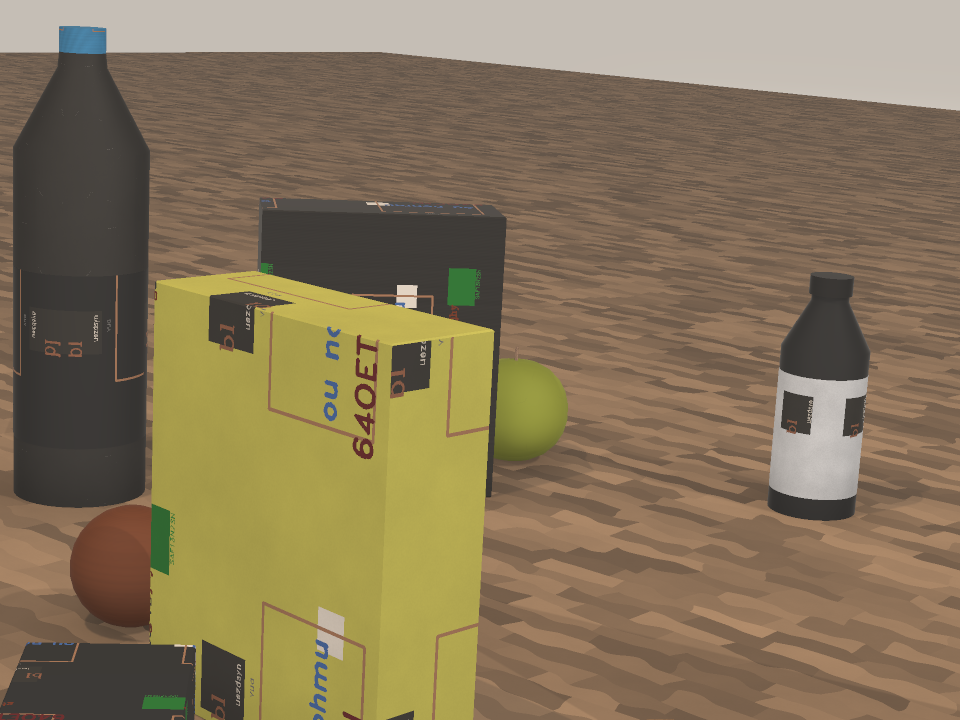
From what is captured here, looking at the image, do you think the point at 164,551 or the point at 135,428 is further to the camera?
the point at 135,428

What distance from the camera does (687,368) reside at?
5.767 feet

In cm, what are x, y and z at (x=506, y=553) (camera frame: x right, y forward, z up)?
(1.7, 118.2, -12.3)

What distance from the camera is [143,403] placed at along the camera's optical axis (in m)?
1.253

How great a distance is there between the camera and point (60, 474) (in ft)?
4.015

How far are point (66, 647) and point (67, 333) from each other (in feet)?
1.413

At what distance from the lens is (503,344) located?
1.823 m

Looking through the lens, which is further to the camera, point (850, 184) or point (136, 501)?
point (850, 184)

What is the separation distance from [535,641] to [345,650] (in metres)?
0.232

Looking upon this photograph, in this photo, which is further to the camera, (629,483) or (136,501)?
(629,483)

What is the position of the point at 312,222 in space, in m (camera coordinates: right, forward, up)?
(-0.112, 1.242, 0.092)

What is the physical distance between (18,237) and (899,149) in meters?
3.217

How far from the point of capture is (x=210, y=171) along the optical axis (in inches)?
121.42

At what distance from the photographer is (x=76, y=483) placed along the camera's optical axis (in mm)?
1225

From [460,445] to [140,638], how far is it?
28.2 cm

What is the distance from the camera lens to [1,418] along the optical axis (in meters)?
1.445

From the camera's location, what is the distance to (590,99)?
5183 mm
